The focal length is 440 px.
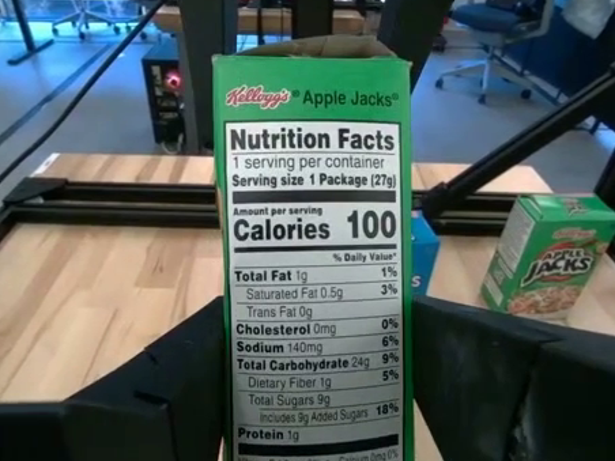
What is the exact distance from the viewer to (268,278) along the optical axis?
0.09 meters

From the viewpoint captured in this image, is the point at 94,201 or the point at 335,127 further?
the point at 94,201

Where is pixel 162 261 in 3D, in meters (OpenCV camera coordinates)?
(-0.166, 0.036, 0.491)

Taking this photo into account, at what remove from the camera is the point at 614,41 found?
2.81m

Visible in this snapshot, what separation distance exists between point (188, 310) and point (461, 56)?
14.540ft

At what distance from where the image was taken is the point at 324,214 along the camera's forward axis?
92 millimetres

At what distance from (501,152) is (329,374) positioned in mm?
472

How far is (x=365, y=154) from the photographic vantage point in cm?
9.5

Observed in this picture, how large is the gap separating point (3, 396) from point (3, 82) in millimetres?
3919

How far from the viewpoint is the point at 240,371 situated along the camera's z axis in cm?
8.9

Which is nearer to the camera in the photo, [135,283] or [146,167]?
[135,283]

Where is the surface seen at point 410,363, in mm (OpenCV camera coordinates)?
(22, 28, 95)

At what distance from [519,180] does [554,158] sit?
2380 mm

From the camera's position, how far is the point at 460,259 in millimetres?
524

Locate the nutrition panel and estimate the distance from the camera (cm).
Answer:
(313, 303), 9.1 cm

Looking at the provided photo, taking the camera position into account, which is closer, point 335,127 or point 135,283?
point 335,127

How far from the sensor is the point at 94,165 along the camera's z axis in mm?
662

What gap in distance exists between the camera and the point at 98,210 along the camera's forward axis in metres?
0.54
